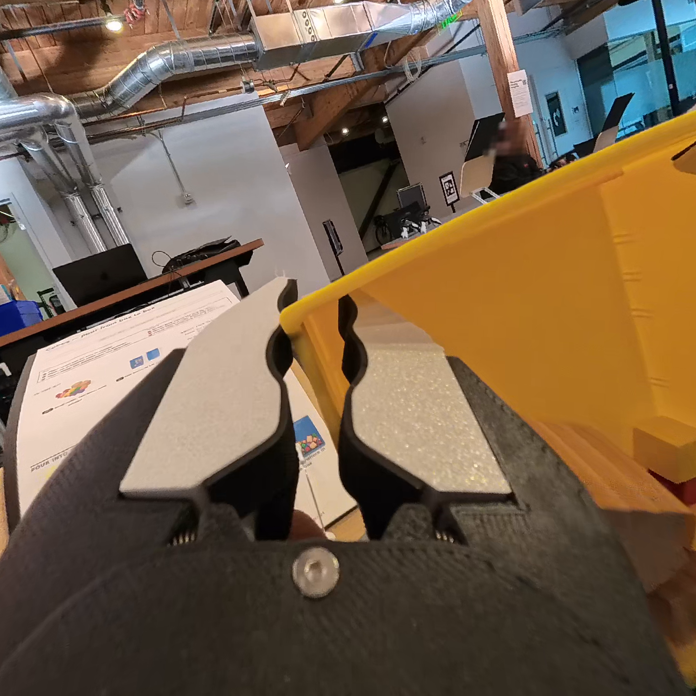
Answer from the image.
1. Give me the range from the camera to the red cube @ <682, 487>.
about 23.2 centimeters
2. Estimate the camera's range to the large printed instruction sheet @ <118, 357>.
about 45.1 centimeters
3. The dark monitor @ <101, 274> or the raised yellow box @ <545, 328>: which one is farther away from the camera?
the dark monitor
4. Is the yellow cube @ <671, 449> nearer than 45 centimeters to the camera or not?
yes
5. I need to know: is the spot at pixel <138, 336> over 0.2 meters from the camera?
yes
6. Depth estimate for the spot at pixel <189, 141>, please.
about 402.1 centimeters
